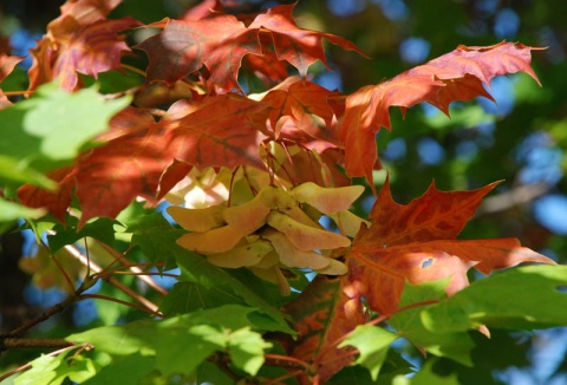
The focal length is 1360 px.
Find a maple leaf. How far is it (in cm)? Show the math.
Position in the image: (424, 246)
Opposite edges: (349, 258), (547, 258)
Size in the image = 547 - 349 = 198 px
True size: about 10.3 cm
Depth = focal length * true size / size in the image = 1360 * 10.3 / 198 = 70.7 cm
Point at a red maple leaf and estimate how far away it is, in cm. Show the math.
Position in the image: (155, 154)
Opposite edges: (25, 203), (264, 109)
Size in the image = sqrt((264 - 25)^2 + (203 - 109)^2) = 257 px
True size: about 12.5 cm
Depth = focal length * true size / size in the image = 1360 * 12.5 / 257 = 66.1 cm
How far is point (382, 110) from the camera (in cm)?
71.4
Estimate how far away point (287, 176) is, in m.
0.747
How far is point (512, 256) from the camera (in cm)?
69.8
